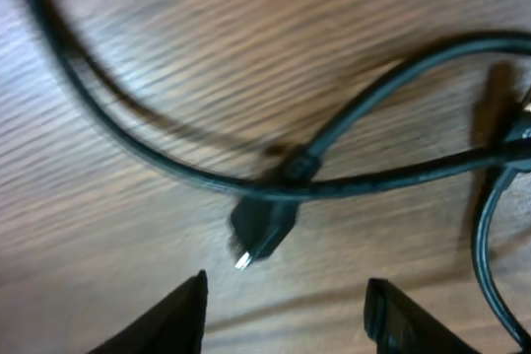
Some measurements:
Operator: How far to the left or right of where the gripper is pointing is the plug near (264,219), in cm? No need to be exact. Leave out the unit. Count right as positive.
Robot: -1
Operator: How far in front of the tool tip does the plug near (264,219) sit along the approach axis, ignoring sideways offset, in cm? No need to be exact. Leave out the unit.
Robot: 3
